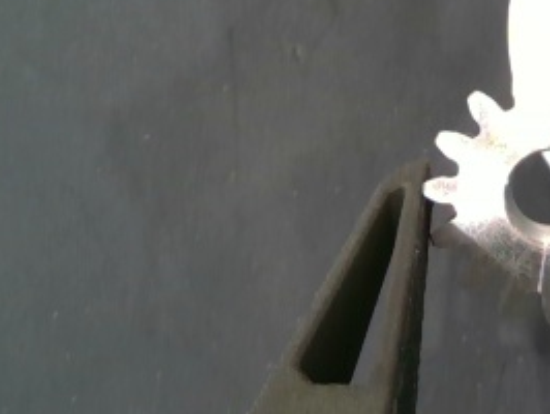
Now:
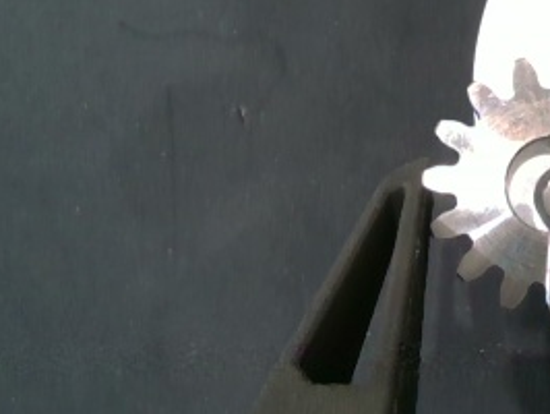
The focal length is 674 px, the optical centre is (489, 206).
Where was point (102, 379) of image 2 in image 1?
[168, 292]
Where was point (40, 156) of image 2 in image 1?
[110, 91]
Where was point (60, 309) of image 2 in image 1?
[129, 229]
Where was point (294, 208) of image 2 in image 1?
[346, 135]
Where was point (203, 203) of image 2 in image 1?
[262, 132]
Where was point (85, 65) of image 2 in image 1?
[153, 9]
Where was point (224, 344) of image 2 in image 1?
[282, 257]
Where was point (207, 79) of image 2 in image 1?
[266, 22]
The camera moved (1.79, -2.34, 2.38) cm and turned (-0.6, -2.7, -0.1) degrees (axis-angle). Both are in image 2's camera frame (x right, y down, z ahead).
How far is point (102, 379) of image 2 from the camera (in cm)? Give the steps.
In image 1: (168, 292)
Lens distortion: small
Corrected for the turn = (168, 292) rotated by (0.6, 2.7, 0.1) degrees = (206, 283)
Disparity in x = 206 − 102 = 104 px
Pixels from centre = 206 − 489 = -283 px
Depth = (focal length × move right − pixels from centre × move ahead) / disparity = (674 × 1.79 − (-283) × 2.38) / 104 = (1206.46 − (-673.54)) / 104 = 1880 / 104 = 18.1 cm
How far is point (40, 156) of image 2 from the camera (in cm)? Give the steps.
In image 1: (110, 91)
Lens distortion: too large to triangulate
Depth ≈ 18.2 cm
